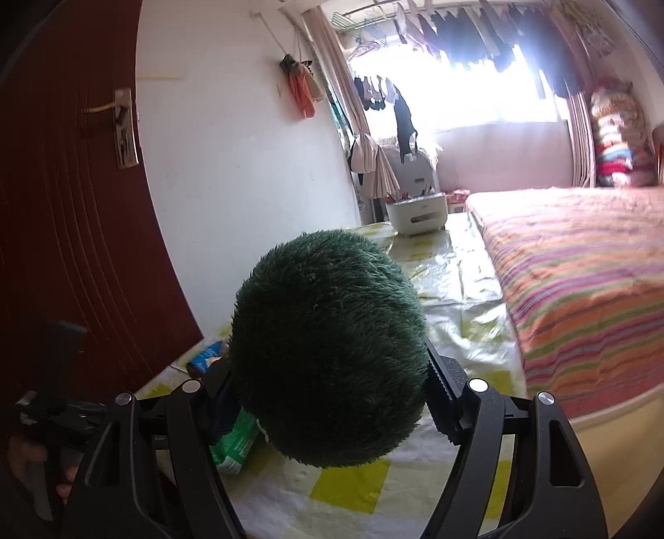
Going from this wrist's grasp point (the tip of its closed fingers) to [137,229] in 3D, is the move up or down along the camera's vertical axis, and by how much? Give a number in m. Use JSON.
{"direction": "up", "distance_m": 0.117}

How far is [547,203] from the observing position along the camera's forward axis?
754mm

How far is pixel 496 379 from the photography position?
0.203 meters

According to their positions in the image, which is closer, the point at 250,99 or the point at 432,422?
the point at 432,422

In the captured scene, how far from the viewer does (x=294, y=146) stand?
1138 mm

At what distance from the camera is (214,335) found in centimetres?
46.5

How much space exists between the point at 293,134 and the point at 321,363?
4.241 feet

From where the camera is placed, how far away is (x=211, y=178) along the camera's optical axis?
2.336 ft

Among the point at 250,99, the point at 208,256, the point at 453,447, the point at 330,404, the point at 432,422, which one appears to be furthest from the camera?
the point at 250,99

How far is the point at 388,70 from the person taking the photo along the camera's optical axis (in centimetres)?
202.7

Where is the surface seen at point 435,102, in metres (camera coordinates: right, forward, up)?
(1.042, 2.036, 1.737)

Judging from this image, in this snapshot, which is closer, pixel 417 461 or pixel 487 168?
pixel 417 461

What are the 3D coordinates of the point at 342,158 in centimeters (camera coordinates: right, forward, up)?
(5.8, 163.5, 78.2)

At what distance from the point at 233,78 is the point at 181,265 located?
77.6cm

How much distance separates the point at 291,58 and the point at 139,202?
1202mm

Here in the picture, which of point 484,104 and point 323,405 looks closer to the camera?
point 323,405

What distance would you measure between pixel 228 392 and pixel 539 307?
1.336ft

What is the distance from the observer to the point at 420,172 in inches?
75.69

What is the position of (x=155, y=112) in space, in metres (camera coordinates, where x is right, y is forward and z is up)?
(-0.519, 0.494, 0.462)

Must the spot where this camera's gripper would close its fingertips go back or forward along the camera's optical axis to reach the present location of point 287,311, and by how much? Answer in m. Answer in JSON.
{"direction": "back", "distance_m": 0.052}

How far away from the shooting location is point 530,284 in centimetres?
34.8

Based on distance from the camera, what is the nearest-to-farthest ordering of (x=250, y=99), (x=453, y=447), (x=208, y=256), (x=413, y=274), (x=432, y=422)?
(x=453, y=447)
(x=432, y=422)
(x=413, y=274)
(x=208, y=256)
(x=250, y=99)

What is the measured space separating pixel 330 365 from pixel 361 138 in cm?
187.5

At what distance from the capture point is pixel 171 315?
1.419ft

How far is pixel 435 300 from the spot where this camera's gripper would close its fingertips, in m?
0.312

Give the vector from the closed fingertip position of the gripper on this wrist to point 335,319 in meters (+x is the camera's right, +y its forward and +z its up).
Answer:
(-0.001, -0.055, 0.022)

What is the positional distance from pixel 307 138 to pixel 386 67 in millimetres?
1762
